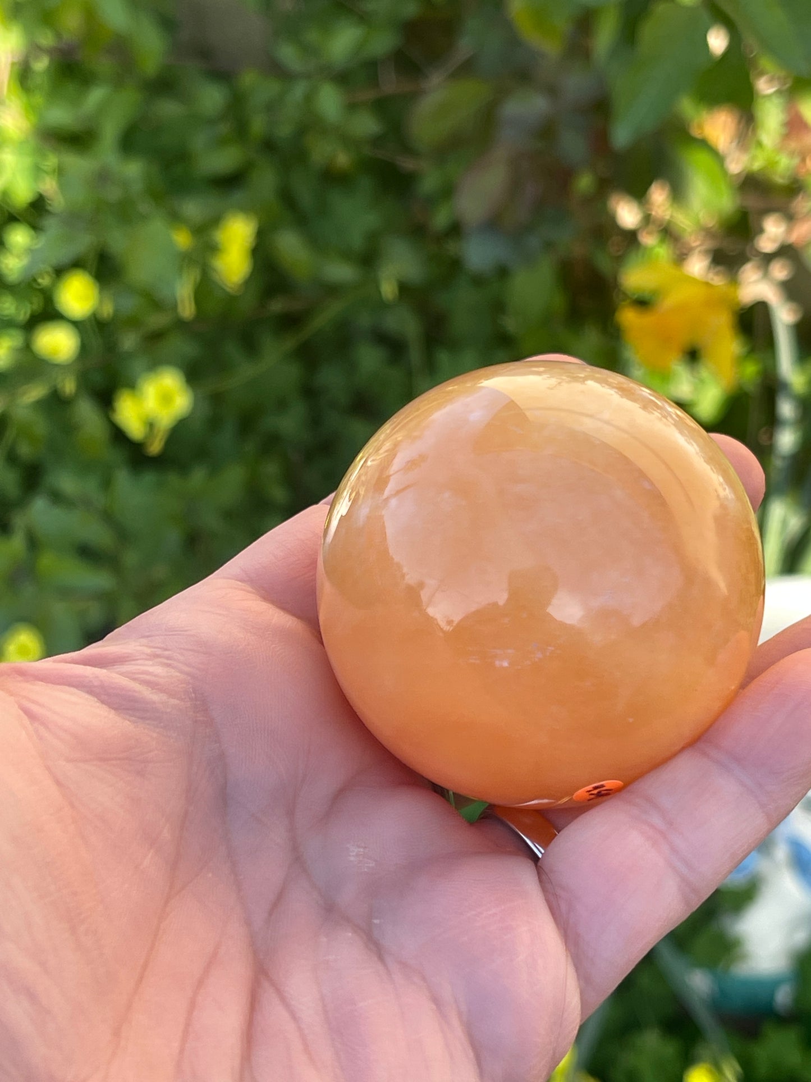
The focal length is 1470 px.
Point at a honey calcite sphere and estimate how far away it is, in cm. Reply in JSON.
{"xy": [539, 584], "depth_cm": 20.5}
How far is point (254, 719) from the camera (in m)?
0.232
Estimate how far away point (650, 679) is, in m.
0.208
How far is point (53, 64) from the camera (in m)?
0.306
